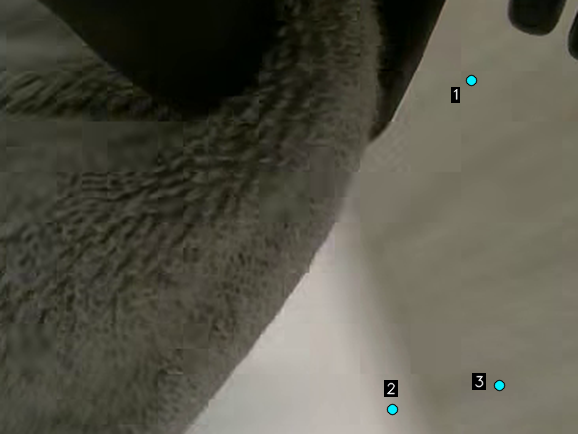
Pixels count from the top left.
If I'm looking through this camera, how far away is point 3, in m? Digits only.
0.58
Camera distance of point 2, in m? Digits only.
0.57
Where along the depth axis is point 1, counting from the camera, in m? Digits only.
0.64
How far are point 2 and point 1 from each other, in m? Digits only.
0.34
